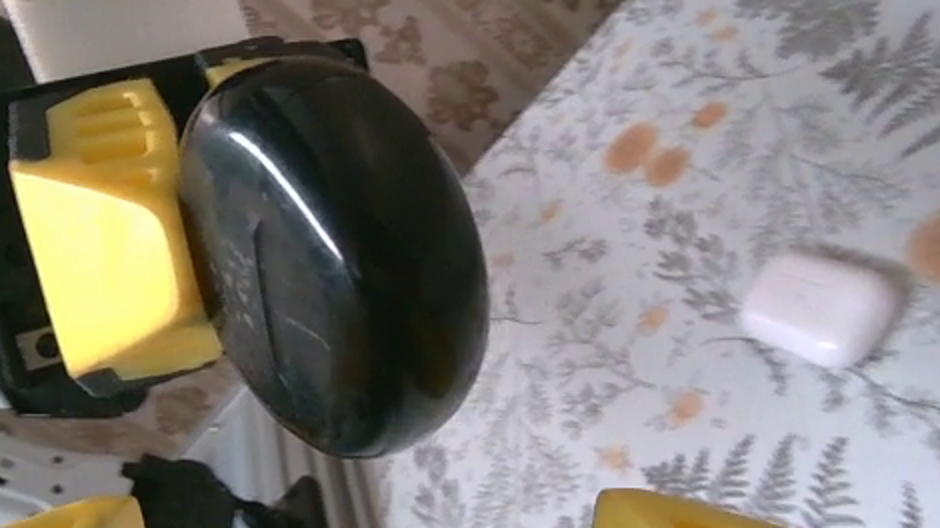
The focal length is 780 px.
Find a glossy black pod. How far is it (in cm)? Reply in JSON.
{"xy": [329, 221], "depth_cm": 7.6}
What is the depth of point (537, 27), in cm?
69.6
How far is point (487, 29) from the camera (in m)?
0.690
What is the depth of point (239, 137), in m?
0.083
